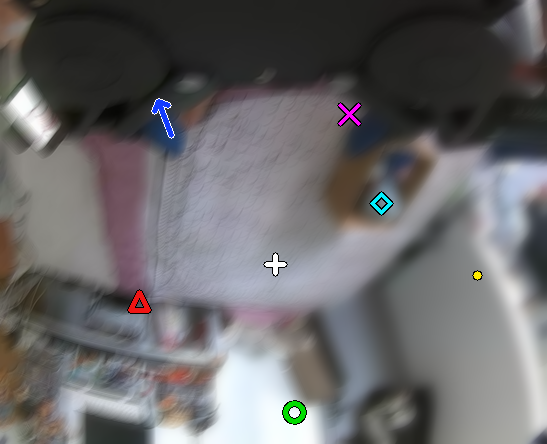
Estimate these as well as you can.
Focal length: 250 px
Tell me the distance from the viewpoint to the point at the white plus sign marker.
72.1 cm
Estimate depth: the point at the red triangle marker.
111.9 cm
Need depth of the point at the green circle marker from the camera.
107.8 cm
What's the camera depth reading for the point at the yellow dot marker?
111.0 cm
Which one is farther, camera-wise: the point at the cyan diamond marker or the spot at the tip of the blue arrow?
the point at the cyan diamond marker
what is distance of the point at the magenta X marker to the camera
40.7 cm
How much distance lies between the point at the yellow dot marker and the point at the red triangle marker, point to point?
190.1 cm
